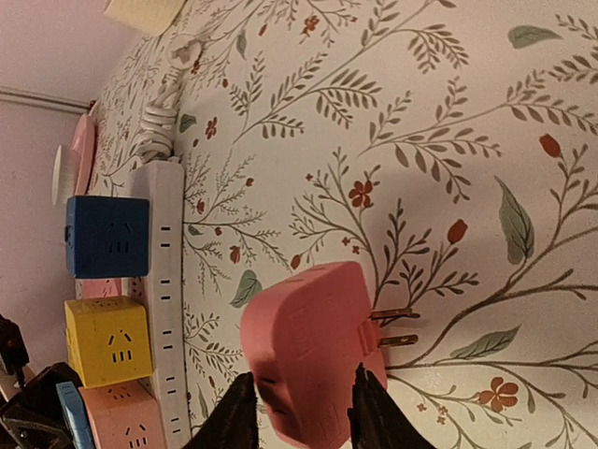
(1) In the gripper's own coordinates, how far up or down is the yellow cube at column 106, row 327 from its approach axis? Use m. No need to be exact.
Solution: Shift 0.06 m down.
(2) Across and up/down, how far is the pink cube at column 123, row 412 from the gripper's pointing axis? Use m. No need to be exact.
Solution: The gripper should go 0.14 m to the left and 0.13 m down.
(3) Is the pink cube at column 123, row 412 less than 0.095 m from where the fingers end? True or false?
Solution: false
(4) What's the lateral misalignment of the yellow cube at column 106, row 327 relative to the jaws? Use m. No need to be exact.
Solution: About 0.14 m to the left.
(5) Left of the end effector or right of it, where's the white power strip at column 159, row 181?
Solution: Pretty sure it's left.
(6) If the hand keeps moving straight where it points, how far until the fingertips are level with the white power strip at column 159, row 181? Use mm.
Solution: 158 mm ahead.
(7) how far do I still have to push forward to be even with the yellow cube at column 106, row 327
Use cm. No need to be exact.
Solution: 8 cm forward.
